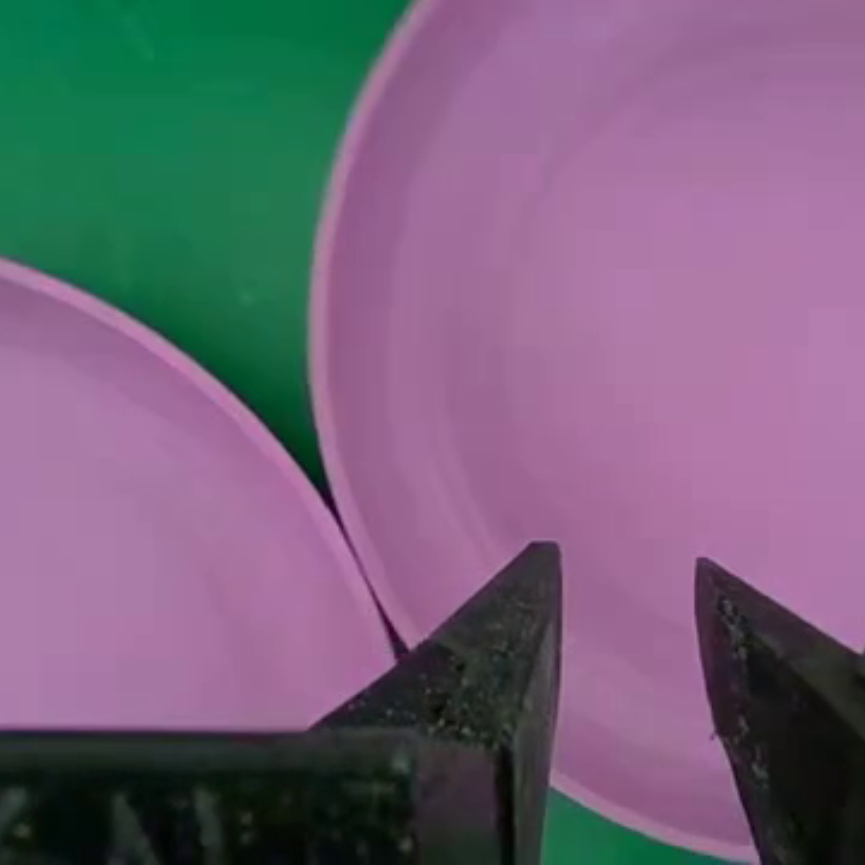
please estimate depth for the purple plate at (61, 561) Roughly 14.9 cm.
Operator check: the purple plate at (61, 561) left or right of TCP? Left.
